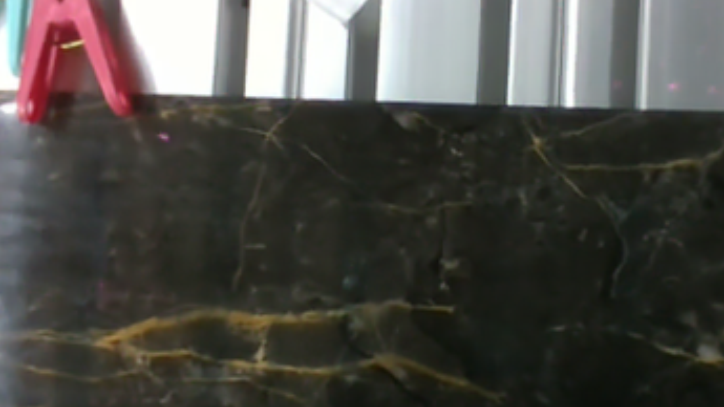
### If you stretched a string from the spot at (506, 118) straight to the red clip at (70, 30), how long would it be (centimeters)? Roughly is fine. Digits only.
13

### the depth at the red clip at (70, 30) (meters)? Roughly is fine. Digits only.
0.29

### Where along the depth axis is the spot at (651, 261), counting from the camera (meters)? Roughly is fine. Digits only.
0.27

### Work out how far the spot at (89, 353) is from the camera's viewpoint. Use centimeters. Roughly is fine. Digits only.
29

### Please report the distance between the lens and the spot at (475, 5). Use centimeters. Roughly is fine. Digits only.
28

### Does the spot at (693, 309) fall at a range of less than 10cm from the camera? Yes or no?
No.

